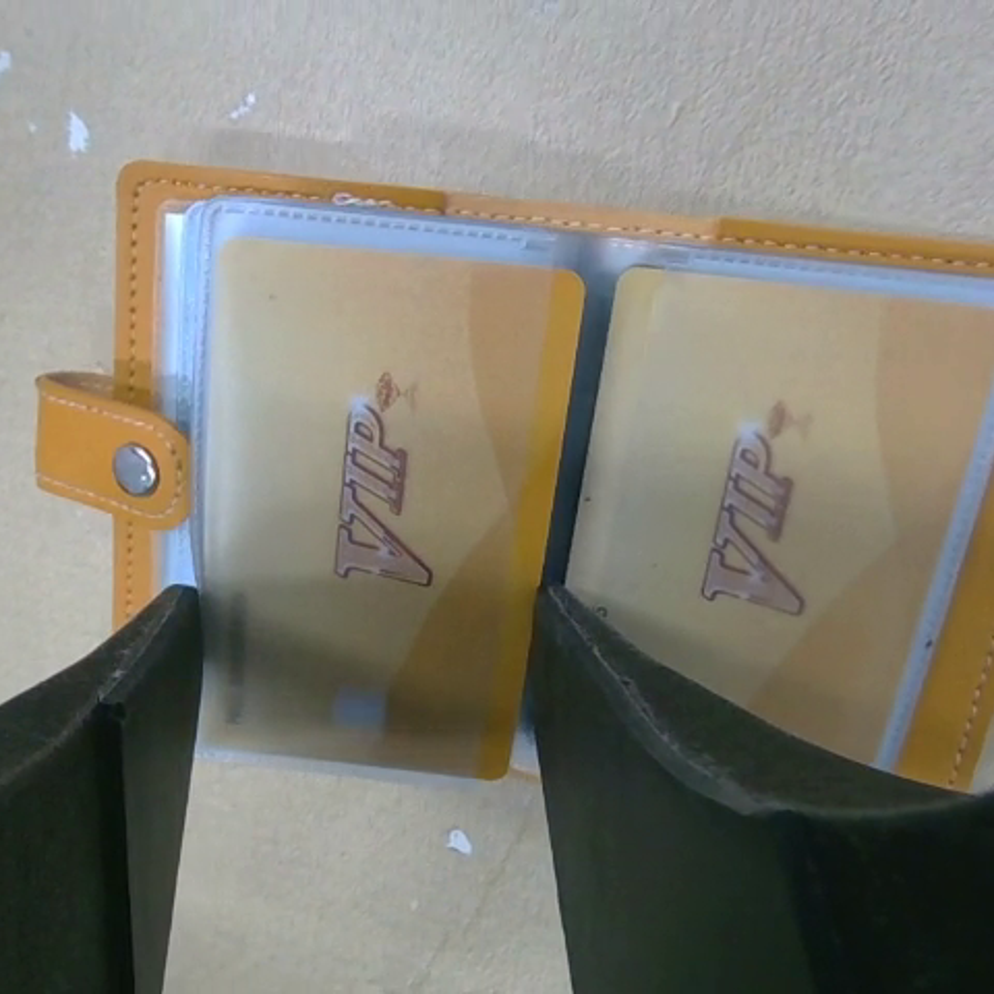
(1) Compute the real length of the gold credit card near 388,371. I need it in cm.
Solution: The actual length of the gold credit card near 388,371 is close to 9 cm.
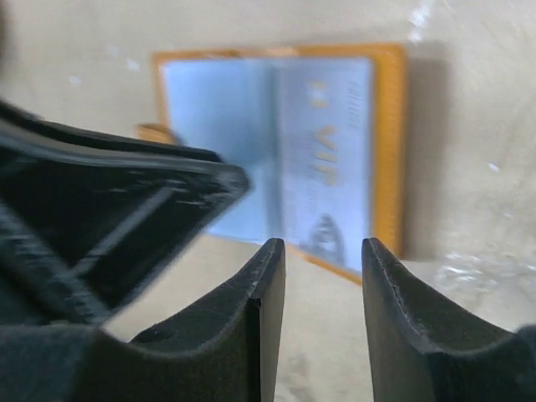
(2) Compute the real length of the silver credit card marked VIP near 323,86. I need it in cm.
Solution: The actual length of the silver credit card marked VIP near 323,86 is close to 9 cm.
